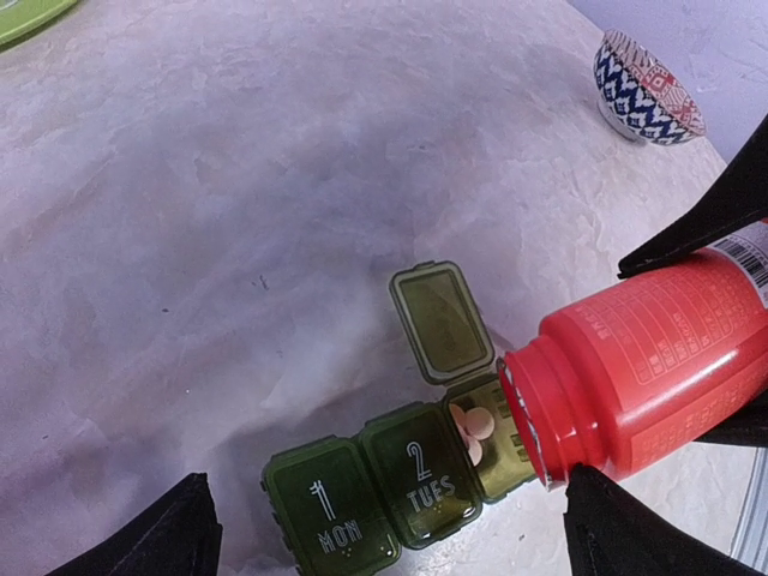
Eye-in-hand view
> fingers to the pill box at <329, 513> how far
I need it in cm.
2.1
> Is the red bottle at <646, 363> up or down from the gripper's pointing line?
up
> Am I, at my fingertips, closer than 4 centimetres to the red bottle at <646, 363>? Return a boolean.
False
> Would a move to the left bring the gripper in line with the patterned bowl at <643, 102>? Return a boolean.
False
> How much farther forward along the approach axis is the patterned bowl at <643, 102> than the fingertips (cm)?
21.4
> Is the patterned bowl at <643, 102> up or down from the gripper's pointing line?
up
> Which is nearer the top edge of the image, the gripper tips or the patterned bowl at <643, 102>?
The patterned bowl at <643, 102>
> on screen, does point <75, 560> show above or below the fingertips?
Below
